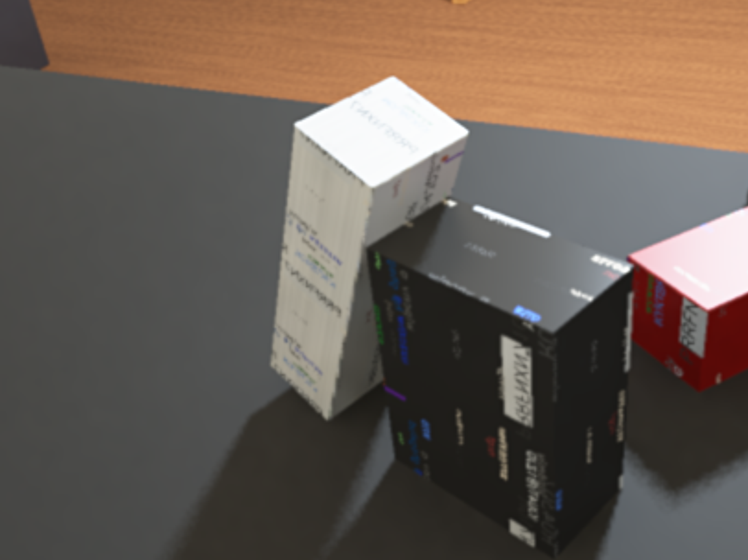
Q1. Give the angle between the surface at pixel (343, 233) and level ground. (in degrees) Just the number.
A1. 90

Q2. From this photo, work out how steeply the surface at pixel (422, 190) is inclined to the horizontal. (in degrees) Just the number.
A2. 70

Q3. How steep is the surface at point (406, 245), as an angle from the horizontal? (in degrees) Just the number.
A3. 0

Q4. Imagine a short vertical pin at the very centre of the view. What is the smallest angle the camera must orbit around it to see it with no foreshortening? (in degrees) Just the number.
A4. 34

